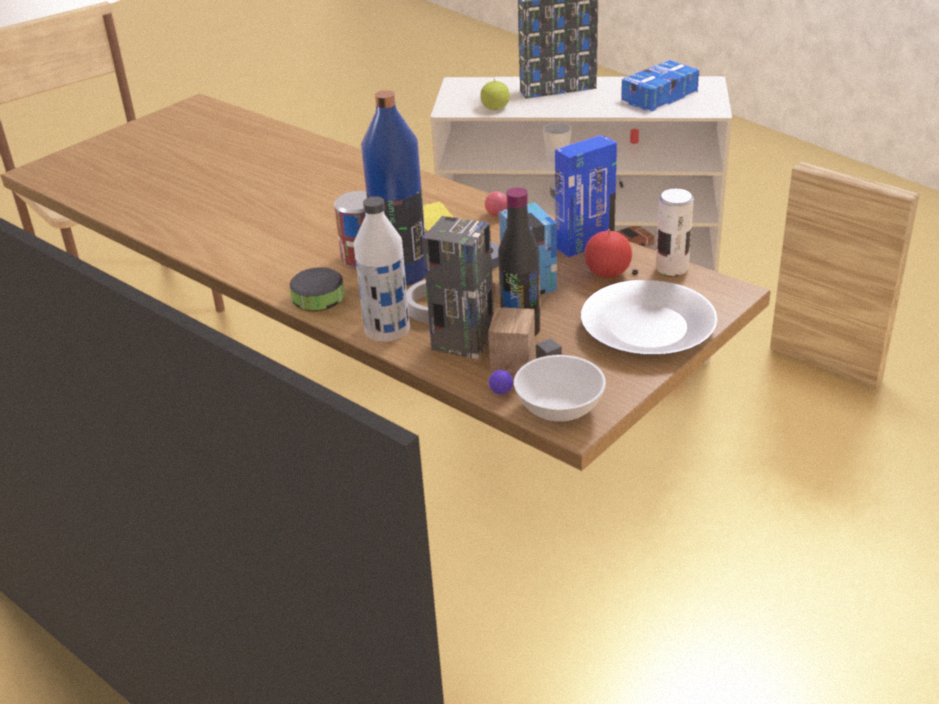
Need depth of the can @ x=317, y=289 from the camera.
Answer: 1.79 m
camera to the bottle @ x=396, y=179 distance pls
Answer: 1.74 m
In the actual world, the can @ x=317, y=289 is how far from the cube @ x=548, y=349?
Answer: 0.39 m
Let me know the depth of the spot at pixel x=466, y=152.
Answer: 2.94 m
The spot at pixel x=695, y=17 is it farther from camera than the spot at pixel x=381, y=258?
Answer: Yes
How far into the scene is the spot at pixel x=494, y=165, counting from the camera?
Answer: 2.87 m
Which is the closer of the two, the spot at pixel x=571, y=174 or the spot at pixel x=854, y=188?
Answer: The spot at pixel x=571, y=174
